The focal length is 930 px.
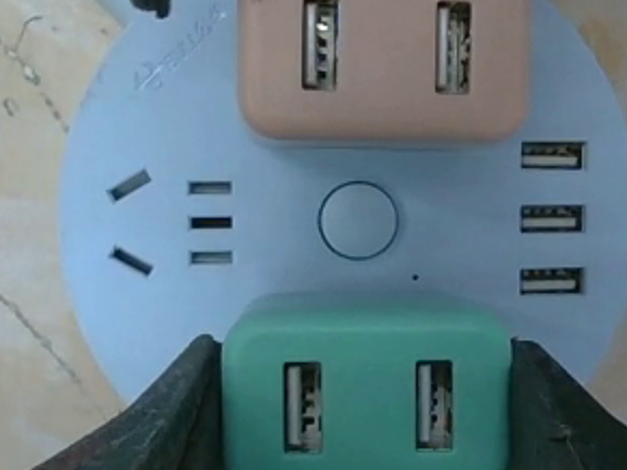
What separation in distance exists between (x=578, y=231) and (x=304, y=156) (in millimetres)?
54

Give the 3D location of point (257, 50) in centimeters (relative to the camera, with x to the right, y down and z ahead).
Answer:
(-0.7, -2.4, 12.4)

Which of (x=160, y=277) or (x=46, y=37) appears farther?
(x=46, y=37)

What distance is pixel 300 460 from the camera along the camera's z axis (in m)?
0.127

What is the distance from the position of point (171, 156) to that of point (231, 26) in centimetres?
2.5

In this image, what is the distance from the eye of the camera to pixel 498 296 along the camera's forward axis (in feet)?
0.569

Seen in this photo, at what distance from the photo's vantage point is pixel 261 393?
127 mm

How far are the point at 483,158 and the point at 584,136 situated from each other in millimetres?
20

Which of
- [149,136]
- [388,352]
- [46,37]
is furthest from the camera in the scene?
[46,37]

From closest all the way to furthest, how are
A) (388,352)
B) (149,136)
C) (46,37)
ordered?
(388,352) < (149,136) < (46,37)

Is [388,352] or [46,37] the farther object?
[46,37]

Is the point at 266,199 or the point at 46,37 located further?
the point at 46,37

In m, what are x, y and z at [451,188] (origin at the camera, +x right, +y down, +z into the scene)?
(0.026, -0.009, 0.171)

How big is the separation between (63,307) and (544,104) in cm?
10.8

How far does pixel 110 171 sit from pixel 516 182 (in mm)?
74

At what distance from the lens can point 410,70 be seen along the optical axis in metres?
0.125

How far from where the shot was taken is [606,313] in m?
0.175

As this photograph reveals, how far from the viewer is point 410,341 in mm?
127

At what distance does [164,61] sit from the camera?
0.555ft

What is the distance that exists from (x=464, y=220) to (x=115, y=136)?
0.065 m

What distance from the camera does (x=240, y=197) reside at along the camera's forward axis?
171mm

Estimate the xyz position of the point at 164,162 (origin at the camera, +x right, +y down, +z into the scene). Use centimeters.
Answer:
(-2.6, -1.3, 17.0)

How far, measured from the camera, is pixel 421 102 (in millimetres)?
125
